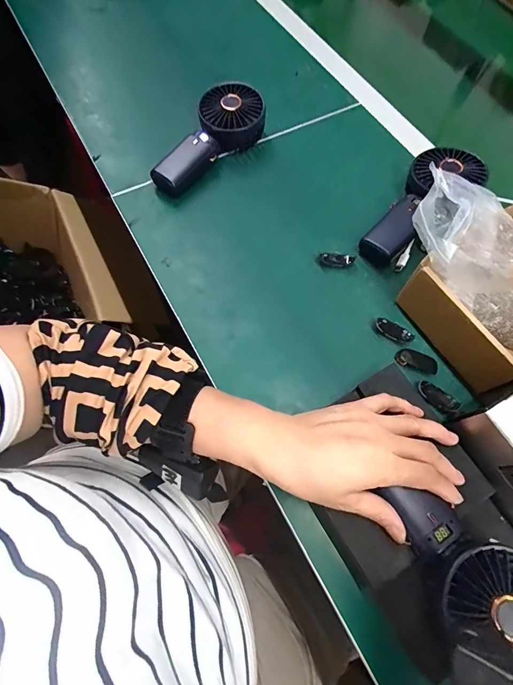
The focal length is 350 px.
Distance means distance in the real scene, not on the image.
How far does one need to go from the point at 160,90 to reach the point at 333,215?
666mm

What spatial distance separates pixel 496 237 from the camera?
333 millimetres

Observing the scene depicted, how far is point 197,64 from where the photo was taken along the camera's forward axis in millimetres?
846

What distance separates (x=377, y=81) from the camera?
1085 mm

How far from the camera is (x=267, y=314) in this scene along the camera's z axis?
15.65 inches

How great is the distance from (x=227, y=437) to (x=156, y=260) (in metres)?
0.257

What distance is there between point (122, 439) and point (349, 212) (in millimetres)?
376

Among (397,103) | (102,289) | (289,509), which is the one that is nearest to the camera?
(289,509)

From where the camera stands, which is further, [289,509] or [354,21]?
[354,21]

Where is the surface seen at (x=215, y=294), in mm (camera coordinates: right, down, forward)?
(-49, -58, 414)

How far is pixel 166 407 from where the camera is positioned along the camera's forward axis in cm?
27.4

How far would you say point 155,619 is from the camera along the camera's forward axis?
0.238 meters

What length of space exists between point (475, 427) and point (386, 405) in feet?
0.284

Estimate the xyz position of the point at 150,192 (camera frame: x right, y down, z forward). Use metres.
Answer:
(-0.145, -0.206, 0.477)

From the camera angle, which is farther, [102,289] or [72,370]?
[102,289]

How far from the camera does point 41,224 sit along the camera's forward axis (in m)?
0.985

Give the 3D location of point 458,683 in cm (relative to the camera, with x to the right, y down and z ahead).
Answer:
(10.5, 17.7, 18.1)

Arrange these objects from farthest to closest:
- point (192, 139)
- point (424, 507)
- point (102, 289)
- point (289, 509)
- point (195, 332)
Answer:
point (102, 289) → point (192, 139) → point (195, 332) → point (289, 509) → point (424, 507)

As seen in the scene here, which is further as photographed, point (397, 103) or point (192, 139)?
point (397, 103)

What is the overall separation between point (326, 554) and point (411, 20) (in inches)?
47.23

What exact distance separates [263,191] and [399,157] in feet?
0.645

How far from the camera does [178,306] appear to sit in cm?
40.4

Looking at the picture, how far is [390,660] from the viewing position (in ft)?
0.927
